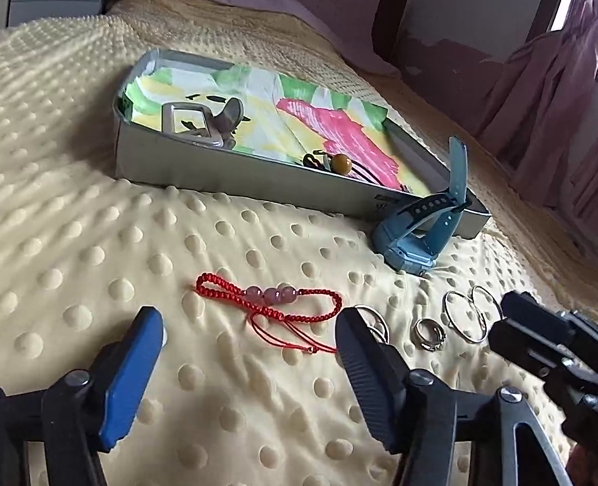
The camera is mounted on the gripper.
[INFO] distance from camera to the surface at 445,173 (cm): 37.7
[INFO] distance between the surface at 184,396 and the surface at 445,173 (cm): 37.9
[INFO] direct distance the surface at 470,47–the surface at 94,48 (cm): 151.0
[INFO] deeper of the surface at 94,48 and the surface at 10,156: surface at 94,48
